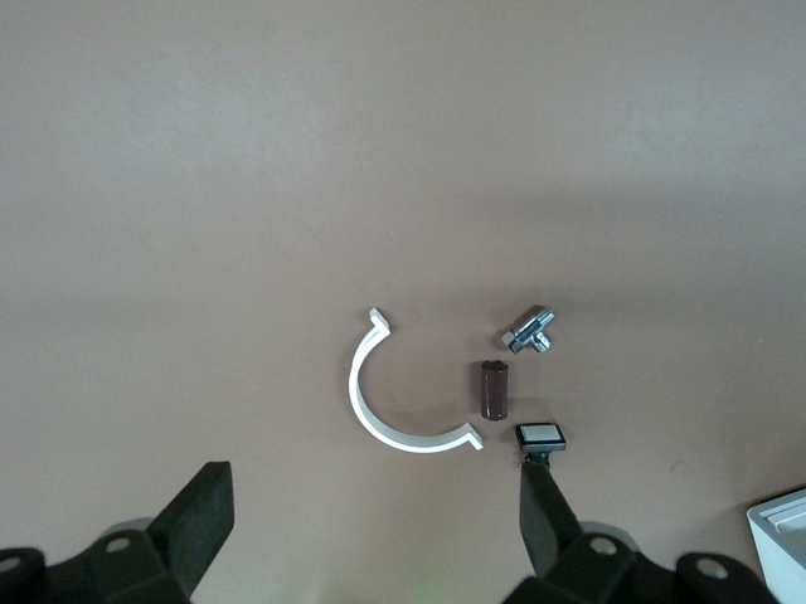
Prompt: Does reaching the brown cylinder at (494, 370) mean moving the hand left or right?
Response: right

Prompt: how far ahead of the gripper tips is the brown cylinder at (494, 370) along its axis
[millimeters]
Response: 355 mm

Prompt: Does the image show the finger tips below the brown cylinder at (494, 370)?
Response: yes

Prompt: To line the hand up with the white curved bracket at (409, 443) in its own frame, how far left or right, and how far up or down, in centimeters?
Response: right 1.3 cm / down 12.6 cm

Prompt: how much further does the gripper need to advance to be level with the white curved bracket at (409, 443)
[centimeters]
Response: 38.0 cm

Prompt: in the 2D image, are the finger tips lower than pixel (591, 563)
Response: no

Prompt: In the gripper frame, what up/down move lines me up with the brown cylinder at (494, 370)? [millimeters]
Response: down 36 mm

